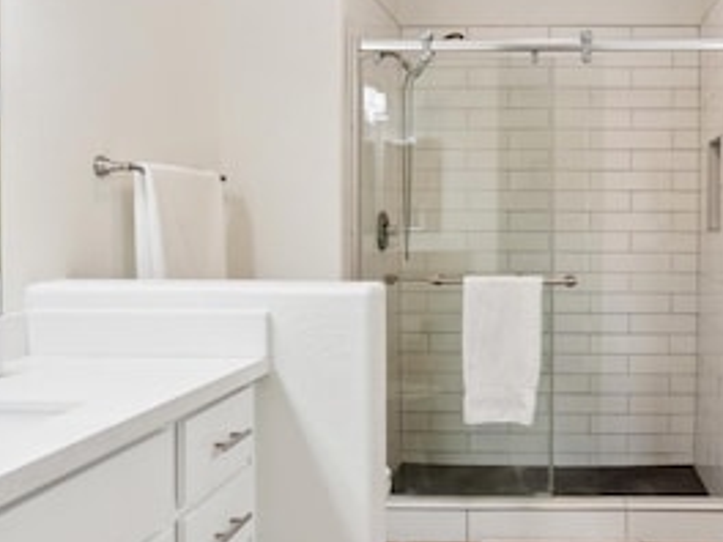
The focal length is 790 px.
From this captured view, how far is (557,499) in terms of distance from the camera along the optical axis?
117 inches

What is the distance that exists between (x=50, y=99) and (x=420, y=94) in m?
1.49

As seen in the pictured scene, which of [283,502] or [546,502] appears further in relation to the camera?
[546,502]

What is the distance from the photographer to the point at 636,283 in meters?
3.50

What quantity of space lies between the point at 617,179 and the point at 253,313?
2.21 meters

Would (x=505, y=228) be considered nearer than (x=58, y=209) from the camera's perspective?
No

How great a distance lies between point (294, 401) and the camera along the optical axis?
1853 millimetres

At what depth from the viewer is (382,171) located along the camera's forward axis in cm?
325

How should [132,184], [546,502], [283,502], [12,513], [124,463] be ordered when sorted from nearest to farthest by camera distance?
[12,513], [124,463], [283,502], [132,184], [546,502]

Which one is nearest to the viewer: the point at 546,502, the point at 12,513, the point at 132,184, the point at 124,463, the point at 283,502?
the point at 12,513

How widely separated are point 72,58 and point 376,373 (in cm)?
112

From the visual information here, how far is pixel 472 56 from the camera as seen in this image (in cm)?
313

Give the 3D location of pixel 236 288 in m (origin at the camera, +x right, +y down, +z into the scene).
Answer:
(-0.25, 0.04, 1.88)

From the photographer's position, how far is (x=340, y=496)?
1.85 m

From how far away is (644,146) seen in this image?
3486 mm

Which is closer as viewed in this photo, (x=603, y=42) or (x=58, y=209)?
(x=58, y=209)

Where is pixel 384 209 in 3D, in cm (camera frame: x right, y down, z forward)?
(12, -25, 325)

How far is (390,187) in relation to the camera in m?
3.25

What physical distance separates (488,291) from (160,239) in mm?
1234

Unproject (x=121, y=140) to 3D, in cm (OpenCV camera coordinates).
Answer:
(-64, -37, 244)

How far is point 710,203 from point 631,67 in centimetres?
74

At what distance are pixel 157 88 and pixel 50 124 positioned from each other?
1.93ft

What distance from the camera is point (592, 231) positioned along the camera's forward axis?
3310mm
